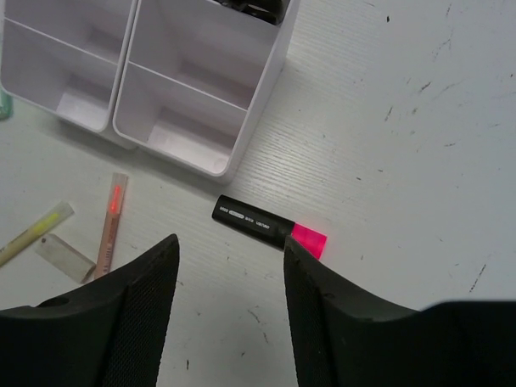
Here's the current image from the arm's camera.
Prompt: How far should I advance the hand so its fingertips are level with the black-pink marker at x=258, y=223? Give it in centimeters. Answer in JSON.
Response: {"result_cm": 9.6}

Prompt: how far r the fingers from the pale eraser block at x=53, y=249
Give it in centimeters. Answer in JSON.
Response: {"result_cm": 23.5}

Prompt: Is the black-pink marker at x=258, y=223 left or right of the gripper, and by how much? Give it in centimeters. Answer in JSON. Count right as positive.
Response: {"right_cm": 1.8}

